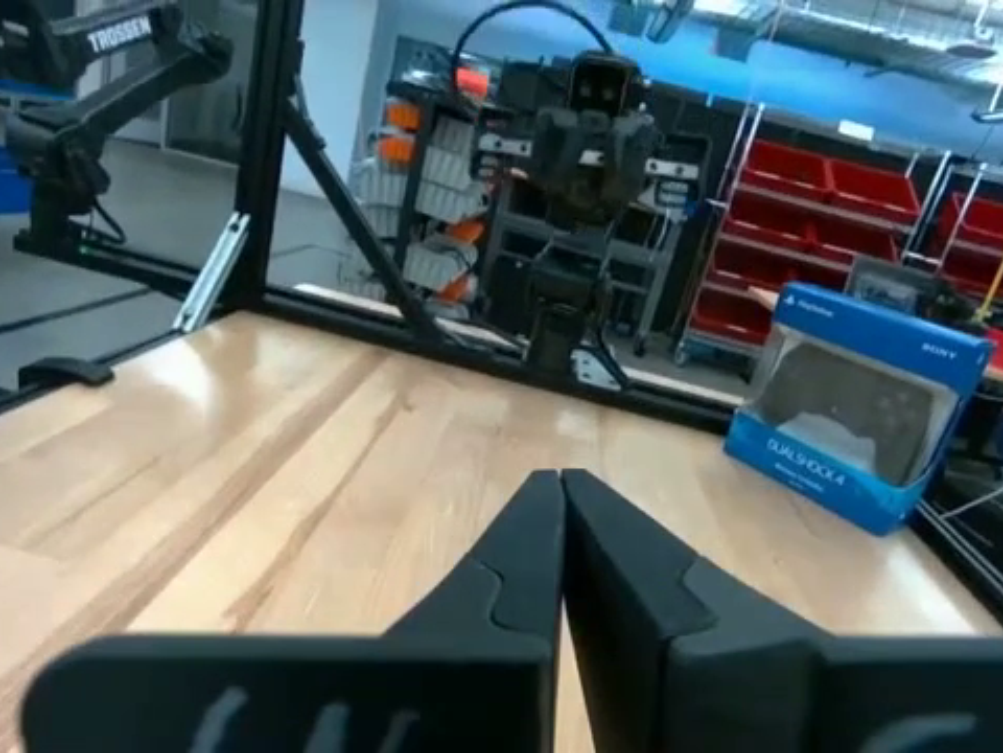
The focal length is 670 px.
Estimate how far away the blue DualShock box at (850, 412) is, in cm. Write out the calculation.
Actual span ≈ 18.5 cm
Edge pixels: (817, 501), (890, 309)
Span in pixels = sqrt((890 - 817)^2 + (501 - 309)^2) = 205 px
Distance from the camera = focal length * actual span / span in pixels = 670 * 18.5 / 205 = 60.5 cm
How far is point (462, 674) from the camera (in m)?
0.034
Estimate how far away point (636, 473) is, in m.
0.597
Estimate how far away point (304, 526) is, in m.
0.406
